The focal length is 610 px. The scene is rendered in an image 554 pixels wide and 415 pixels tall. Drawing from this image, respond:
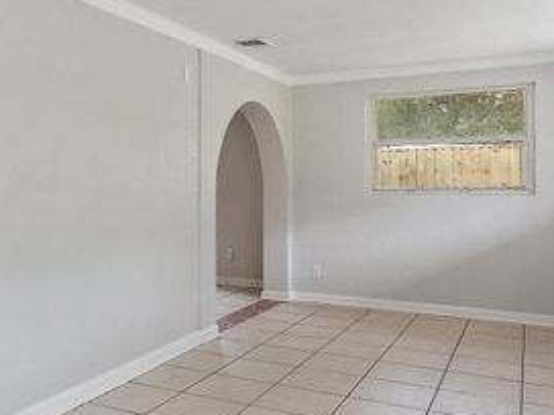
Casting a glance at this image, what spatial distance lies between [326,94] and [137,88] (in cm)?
296

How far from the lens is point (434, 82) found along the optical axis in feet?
20.1

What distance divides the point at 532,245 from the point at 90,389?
4097 mm

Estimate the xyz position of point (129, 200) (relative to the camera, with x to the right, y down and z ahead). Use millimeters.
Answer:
(-929, -44, 3732)

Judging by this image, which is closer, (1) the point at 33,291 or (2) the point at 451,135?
(1) the point at 33,291

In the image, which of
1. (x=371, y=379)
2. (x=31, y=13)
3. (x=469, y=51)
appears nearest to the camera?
(x=31, y=13)

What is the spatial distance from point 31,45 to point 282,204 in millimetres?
3872

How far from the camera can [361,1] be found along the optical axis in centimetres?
392

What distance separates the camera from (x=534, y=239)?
5890mm

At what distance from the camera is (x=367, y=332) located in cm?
535

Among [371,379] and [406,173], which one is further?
[406,173]

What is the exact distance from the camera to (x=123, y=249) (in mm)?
3693

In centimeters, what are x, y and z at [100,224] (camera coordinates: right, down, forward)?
(-104, 10, 347)

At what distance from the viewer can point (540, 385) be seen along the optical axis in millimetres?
4181

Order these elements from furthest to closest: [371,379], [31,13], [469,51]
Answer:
[469,51] > [371,379] > [31,13]

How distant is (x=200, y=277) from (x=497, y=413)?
2087mm

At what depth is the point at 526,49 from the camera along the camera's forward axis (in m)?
5.59

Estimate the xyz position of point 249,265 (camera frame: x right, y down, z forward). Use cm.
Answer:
(-37, 69, 738)

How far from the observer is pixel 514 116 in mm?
6007

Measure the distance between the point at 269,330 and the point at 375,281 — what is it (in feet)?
4.84

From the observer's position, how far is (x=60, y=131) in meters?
3.09

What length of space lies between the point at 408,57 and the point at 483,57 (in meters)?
0.63

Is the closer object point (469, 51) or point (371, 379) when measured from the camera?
point (371, 379)
